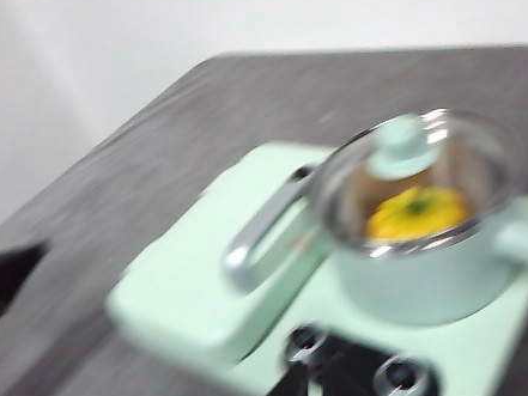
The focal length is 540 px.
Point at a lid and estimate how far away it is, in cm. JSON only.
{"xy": [413, 184], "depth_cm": 41.6}
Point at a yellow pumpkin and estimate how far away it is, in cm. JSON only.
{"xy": [418, 212], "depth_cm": 43.6}
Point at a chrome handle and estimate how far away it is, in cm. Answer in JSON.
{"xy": [237, 266], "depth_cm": 44.3}
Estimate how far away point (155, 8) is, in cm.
112.8
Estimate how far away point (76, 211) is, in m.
0.83
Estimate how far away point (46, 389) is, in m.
0.58
